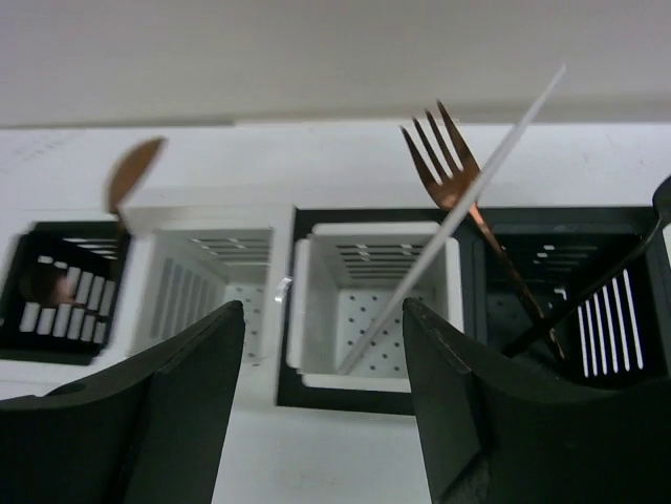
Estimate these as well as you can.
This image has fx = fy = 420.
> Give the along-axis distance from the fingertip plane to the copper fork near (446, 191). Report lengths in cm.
7.3 cm.
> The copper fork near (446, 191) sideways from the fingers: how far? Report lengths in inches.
Right 2.3 in.
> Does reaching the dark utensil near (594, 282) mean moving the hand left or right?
Right.
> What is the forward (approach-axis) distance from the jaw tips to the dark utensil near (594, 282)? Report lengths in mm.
43 mm.
